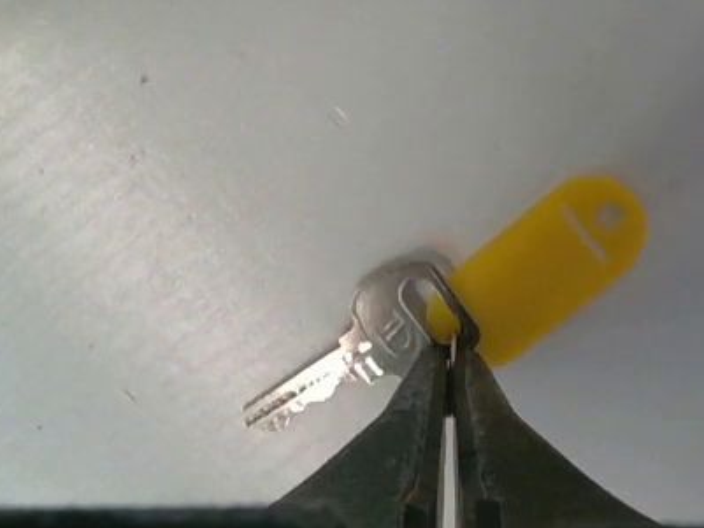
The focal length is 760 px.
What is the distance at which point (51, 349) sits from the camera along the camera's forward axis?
16.2cm

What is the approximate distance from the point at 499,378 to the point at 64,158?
0.095 metres

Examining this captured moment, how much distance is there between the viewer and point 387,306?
15.3 centimetres

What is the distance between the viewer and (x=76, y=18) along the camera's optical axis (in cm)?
14.2

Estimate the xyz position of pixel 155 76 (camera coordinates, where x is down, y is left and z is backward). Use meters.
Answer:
(-0.034, 0.035, -0.144)

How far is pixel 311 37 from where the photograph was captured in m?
0.139

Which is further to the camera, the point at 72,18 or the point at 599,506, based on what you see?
the point at 72,18

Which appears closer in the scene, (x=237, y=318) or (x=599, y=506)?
(x=599, y=506)

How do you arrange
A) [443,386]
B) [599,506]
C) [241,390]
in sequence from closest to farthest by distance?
[599,506] → [443,386] → [241,390]

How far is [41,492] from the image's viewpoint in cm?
17.3

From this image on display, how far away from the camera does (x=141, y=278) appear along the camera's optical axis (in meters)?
0.156

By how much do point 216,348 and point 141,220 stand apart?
0.030 m

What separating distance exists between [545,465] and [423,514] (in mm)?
21

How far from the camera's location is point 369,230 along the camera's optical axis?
14.9 centimetres

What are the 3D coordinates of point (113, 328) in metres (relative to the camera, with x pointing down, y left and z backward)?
(0.013, 0.047, -0.160)

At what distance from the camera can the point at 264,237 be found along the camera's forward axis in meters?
0.151

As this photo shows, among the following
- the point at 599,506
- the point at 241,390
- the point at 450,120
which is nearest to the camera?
the point at 599,506

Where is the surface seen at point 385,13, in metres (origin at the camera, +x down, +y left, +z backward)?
(-0.045, -0.006, -0.137)

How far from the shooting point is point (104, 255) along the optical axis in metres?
0.155

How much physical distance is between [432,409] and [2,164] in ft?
0.316

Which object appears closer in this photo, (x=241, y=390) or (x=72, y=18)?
(x=72, y=18)

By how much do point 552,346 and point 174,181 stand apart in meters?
0.082

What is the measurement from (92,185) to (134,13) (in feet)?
0.108
